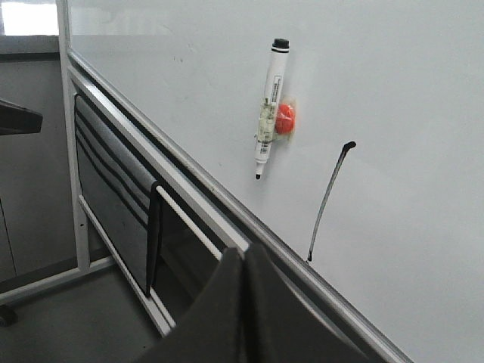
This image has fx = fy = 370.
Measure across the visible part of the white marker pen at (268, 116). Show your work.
Physical size ≈ 14.5 cm
Opposite edges: (257, 178), (282, 38)
Size in pixels = sqrt((282 - 257)^2 + (178 - 38)^2) = 142 px
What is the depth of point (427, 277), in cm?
27.4
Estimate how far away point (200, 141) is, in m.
0.48
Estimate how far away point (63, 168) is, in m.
1.02
